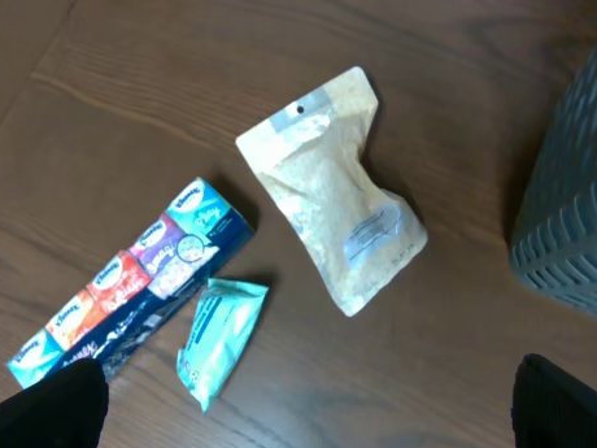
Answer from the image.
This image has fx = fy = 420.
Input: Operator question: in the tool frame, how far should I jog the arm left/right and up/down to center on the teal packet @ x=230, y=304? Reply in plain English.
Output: The alignment correction needed for the teal packet @ x=230, y=304 in the gripper's frame is 1.8 inches to the left and 6.4 inches down.
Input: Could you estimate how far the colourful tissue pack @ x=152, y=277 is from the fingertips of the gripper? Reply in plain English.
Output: It's 13.1 inches.
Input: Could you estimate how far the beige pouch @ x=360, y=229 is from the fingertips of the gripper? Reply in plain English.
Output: It's 12.7 inches.
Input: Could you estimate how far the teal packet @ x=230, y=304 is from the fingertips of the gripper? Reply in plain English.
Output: It's 12.2 inches.
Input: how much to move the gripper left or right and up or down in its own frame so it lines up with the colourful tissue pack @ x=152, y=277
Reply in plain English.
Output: Go 4.8 inches to the left and 5.7 inches down.
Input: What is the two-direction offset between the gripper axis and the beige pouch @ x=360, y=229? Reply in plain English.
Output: To center the beige pouch @ x=360, y=229 on the tool axis, the gripper moves 3.1 inches to the right and 4.0 inches down.
